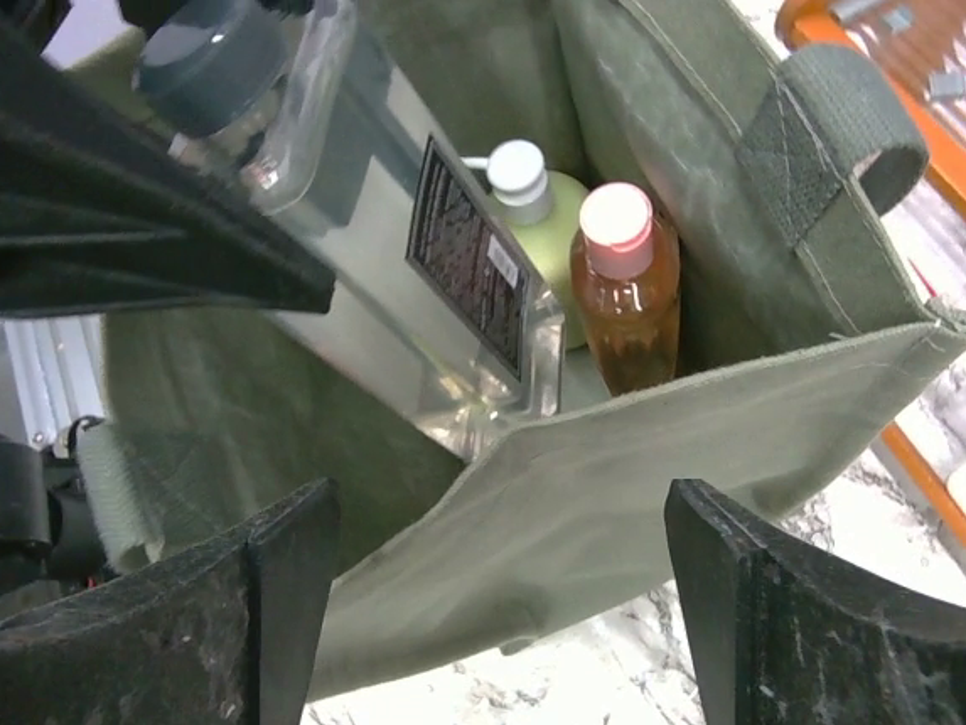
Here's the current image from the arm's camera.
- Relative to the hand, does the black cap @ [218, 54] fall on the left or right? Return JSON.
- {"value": "left"}
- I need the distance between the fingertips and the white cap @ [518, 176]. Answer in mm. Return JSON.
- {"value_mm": 234}
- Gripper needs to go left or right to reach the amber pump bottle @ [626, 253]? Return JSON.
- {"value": "right"}
